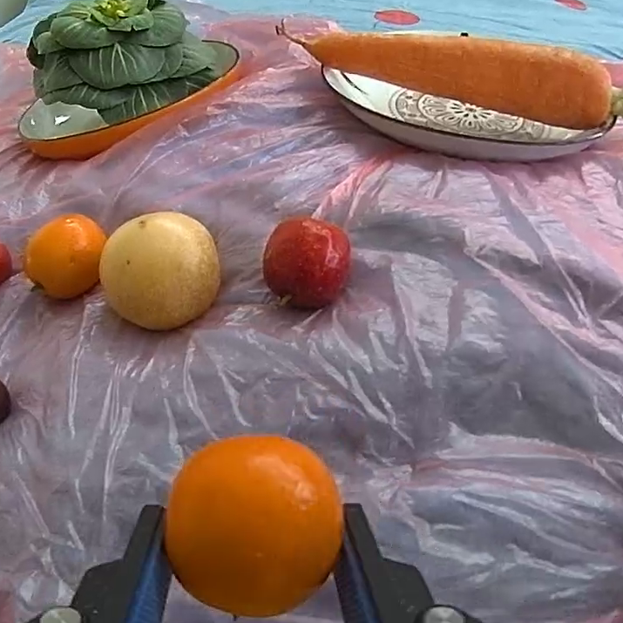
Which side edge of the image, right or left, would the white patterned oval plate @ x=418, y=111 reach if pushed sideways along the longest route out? left
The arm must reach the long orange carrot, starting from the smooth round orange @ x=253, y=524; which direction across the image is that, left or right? right
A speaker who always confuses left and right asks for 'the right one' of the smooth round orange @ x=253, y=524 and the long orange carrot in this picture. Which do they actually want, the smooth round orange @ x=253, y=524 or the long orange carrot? the smooth round orange
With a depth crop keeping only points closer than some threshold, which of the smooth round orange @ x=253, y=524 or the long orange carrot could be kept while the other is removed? the smooth round orange
